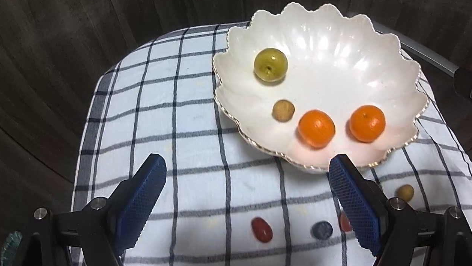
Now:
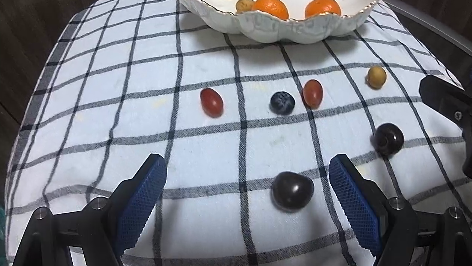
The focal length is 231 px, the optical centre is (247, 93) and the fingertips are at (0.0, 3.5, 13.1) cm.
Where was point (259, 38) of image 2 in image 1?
[305, 163]
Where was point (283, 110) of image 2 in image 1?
[322, 238]
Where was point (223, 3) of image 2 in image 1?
[265, 94]
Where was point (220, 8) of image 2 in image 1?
[262, 104]
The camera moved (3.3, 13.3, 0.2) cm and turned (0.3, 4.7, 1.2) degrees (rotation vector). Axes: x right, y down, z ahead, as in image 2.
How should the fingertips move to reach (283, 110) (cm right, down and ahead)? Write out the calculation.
In image 1: (322, 238)
Lens distortion: too large to triangulate
Estimated depth ~ 19.6 cm
Right of the camera = (x - centre x) * depth / focal length = (283 - 247) * 19.6 / 231 = 3.1 cm
Down from the camera = (y - centre y) * depth / focal length = (110 - 93) * 19.6 / 231 = 1.4 cm
From the fingertips = (right, down, depth) - fingertips = (3.1, 1.4, 19.6) - (0.0, 3.5, 13.1) = (3.1, -2.1, 6.5) cm
Between the fingers? no
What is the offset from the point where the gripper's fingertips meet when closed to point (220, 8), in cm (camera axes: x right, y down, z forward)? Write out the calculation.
In image 1: (262, 104)
Lens distortion: small
Corrected for the turn = (262, 104) rotated by (-0.3, -4.7, -1.2) degrees = (243, 105)
Parallax in y = 105 - 8 = 97 px
Pixels from centre = 105 - 93 = 12 px
Depth = (focal length * move down - pixels from centre * move ahead) / parallax = (231 * 13.3 - 12 * 0.2) / 97 = (3072.3 - 2.4) / 97 = 3069.9 / 97 = 31.6 cm
Right of the camera ~ -3.9 cm
Down from the camera ~ -12.3 cm
From the fingertips = (right, down, depth) - fingertips = (-3.9, -12.3, 31.6) - (0.0, 3.5, 13.1) = (-3.9, -15.8, 18.5) cm
Between the fingers? no
